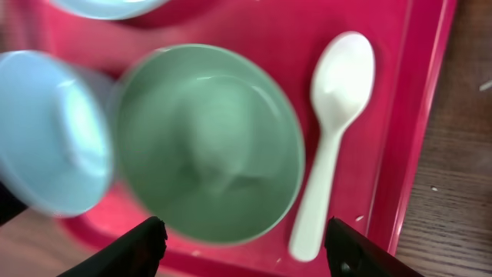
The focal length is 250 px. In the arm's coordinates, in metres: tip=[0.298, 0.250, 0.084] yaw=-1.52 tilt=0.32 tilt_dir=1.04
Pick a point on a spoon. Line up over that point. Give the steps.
Spoon: pixel (344, 72)
Going straight down, the gripper lands at: (275, 161)
Error right in the picture ≈ 0.038 m
Error up in the picture ≈ 0.058 m
Picture right, in the arm's axes = (cos(yaw), sin(yaw)) = (cos(-1.52), sin(-1.52)) = (0.051, -0.999)
Picture up, in the arm's axes = (-sin(yaw), cos(yaw)) = (0.999, 0.051)
Move = error right * picture right + error up * picture up = 0.038 * (0.051, -0.999) + 0.058 * (0.999, 0.051) = (0.060, -0.035) m
Goal = tip + move = (0.298, 0.250) + (0.060, -0.035) = (0.358, 0.215) m
Length of the move = sqrt(0.060^2 + (-0.035)^2) = 0.069 m
Lined up to begin with (within 0.02 m)? 0.069 >= 0.02, so no
